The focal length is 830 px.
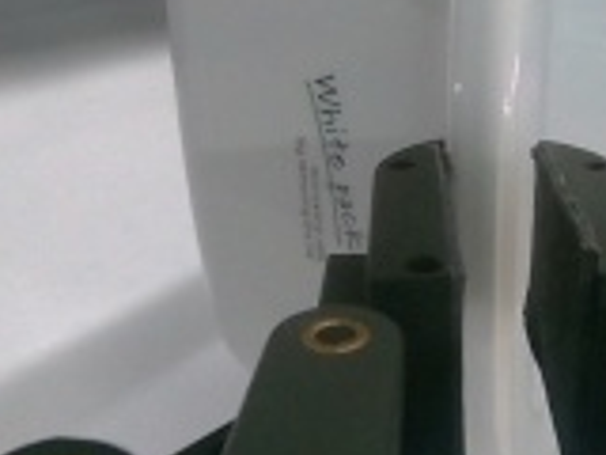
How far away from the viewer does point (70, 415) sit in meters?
0.22

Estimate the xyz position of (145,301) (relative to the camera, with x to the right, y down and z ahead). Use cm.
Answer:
(-4.4, 2.1, 24.6)

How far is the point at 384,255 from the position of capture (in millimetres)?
84

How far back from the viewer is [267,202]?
15.7 centimetres

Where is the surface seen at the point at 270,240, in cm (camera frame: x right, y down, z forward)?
(-0.5, 0.3, 16.1)

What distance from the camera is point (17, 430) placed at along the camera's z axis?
211 millimetres

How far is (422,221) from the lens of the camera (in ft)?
0.29

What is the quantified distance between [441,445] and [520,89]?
4.6 cm

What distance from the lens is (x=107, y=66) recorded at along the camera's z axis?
282 mm

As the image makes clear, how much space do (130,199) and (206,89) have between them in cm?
11.2

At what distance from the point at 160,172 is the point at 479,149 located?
180 millimetres

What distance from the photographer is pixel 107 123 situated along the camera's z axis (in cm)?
27.1

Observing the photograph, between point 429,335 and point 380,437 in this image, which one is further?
point 429,335

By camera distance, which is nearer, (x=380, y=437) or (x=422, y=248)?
(x=380, y=437)

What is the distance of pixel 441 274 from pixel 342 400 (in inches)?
0.78

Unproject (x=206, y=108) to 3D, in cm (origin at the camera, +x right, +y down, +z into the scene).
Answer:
(-1.7, -2.2, 15.6)

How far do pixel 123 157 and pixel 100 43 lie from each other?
4.4 cm

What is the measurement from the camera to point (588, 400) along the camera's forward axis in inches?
3.10

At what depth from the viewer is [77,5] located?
0.948ft
